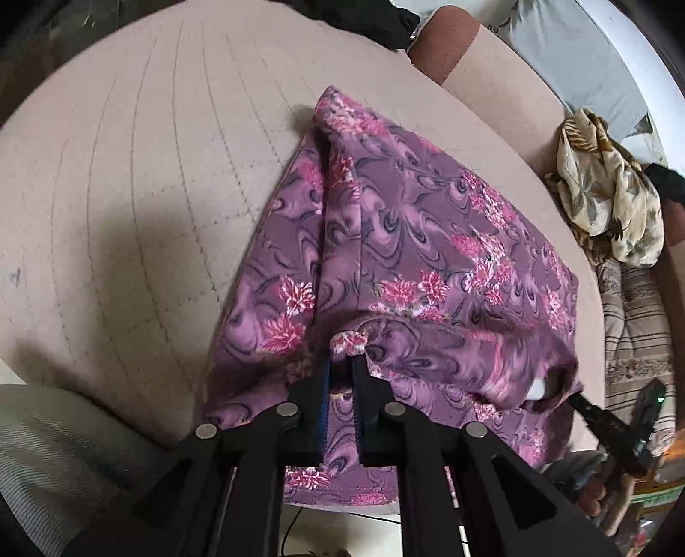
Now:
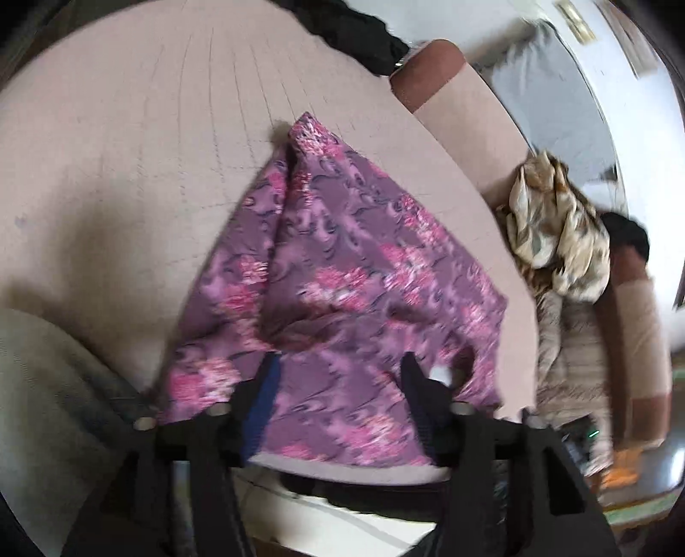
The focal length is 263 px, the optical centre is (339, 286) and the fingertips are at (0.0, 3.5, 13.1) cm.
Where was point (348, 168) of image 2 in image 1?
[396, 145]
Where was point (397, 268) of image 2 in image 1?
[476, 265]
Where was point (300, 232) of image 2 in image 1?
[351, 236]
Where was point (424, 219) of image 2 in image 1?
[491, 198]
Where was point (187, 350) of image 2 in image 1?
[223, 413]
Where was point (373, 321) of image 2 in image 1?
[447, 332]
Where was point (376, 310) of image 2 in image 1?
[457, 322]
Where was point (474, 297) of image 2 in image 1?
[550, 283]
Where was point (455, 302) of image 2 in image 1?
[535, 292]
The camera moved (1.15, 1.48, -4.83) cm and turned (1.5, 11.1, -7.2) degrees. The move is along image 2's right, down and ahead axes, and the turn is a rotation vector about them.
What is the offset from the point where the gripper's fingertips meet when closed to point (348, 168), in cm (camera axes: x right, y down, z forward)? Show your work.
In image 1: (396, 145)
Lens distortion: too large to triangulate
Estimated depth: about 22.8 cm
Right of the camera: about 0.8 cm
Down from the camera: about -11.1 cm
From the fingertips = (right, down, depth) - fingertips = (0.8, -11.1, 22.8) - (0.0, 3.5, 13.1) = (0.8, -14.6, 9.7) cm
Would the fingertips close on that exact spot? no
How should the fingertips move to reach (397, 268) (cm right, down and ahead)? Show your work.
In image 1: (476, 265)
Lens distortion: too large to triangulate
Estimated depth: about 22.9 cm
Right of the camera = (x - centre x) * depth / focal length = (397 - 339) * 22.9 / 263 = 5.1 cm
Down from the camera = (y - centre y) * depth / focal length = (268 - 286) * 22.9 / 263 = -1.6 cm
From the fingertips = (right, down, depth) - fingertips = (5.1, -1.6, 22.9) - (0.0, 3.5, 13.1) = (5.1, -5.1, 9.8) cm
Would the fingertips close on that exact spot? no
